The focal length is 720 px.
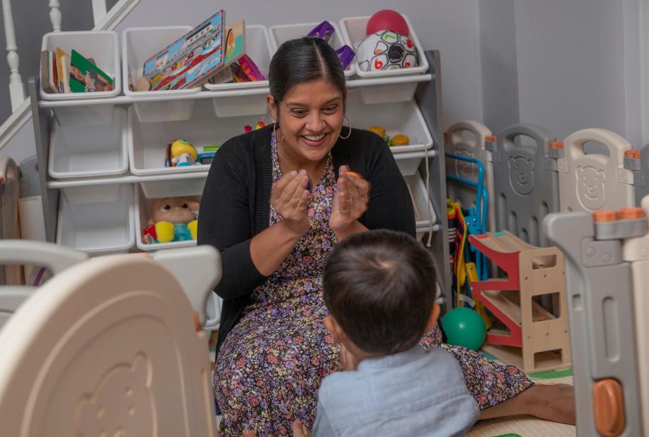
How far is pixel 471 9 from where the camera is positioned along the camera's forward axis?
9.05ft

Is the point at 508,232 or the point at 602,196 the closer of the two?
the point at 602,196

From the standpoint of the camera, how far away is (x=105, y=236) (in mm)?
2419

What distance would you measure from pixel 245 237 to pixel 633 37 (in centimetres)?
166

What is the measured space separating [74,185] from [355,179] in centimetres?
113

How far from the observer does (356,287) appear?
103cm

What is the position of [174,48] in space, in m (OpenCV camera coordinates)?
(-0.48, -0.55, 2.33)

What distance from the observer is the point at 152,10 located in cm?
258

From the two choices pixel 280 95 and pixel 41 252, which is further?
pixel 280 95

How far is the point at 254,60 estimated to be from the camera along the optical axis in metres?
2.52

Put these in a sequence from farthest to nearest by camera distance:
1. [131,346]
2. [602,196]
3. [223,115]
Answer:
[223,115] → [602,196] → [131,346]

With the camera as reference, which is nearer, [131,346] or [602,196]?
[131,346]

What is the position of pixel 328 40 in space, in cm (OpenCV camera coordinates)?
(1, -61, 247)

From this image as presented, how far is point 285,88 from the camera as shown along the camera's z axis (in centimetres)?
149

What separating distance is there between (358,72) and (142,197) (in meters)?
0.83

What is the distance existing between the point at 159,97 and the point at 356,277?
1337mm

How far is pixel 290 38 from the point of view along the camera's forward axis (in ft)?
8.16

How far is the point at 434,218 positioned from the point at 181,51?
980mm

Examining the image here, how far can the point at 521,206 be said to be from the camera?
2.35 m

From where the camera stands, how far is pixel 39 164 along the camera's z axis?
2.14 metres

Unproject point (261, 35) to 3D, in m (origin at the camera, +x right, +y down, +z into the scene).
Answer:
(-0.22, -0.63, 2.49)

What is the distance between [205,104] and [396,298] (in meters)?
1.62

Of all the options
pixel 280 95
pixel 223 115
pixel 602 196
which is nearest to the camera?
pixel 280 95
